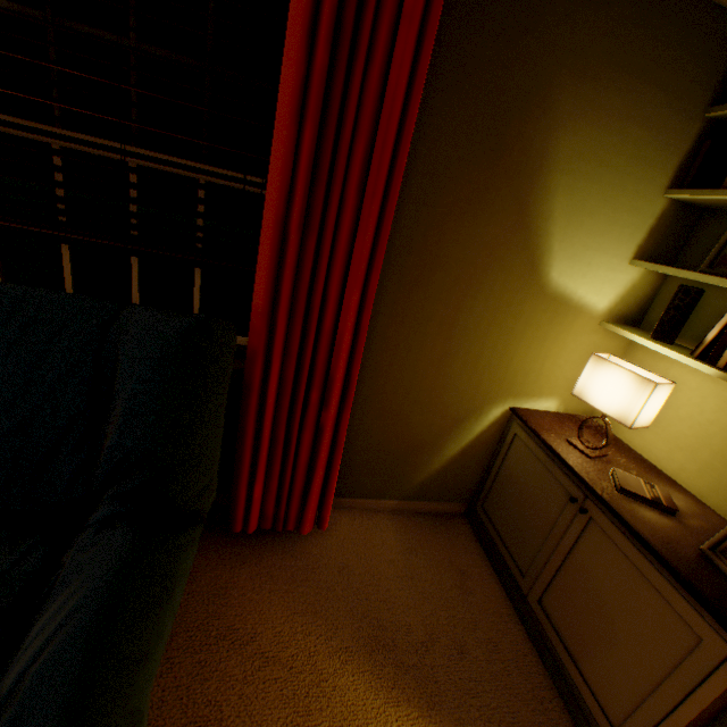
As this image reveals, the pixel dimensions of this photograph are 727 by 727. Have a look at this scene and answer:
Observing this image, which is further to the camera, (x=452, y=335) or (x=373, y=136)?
(x=452, y=335)

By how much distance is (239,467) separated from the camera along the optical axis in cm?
156

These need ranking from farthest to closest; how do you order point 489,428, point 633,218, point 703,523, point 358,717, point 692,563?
point 489,428, point 633,218, point 703,523, point 358,717, point 692,563

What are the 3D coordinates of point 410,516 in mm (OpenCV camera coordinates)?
(276, 896, 2131)

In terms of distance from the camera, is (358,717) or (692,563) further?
(358,717)

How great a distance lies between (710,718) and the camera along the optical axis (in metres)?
1.07

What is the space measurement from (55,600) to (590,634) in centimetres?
171

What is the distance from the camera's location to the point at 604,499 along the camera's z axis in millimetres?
1367

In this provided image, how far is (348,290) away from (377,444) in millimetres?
918

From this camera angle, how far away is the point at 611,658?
128 cm

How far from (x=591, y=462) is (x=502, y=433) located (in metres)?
0.48

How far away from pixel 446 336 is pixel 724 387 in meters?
1.13

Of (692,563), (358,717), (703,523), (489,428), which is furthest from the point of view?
(489,428)

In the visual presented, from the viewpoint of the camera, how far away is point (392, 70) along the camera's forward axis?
3.57 ft

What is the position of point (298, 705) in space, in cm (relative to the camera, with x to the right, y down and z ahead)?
(-22, 116, 123)

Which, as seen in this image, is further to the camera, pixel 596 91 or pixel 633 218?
pixel 633 218

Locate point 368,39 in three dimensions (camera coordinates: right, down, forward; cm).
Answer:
(1, -94, 105)

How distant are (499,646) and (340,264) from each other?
1727 mm

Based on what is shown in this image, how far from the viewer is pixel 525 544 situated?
1.75 metres

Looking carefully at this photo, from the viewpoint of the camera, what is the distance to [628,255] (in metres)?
1.69

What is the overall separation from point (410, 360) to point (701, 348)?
1133 millimetres

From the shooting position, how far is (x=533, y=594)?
1.65 m

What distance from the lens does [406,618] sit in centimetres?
158
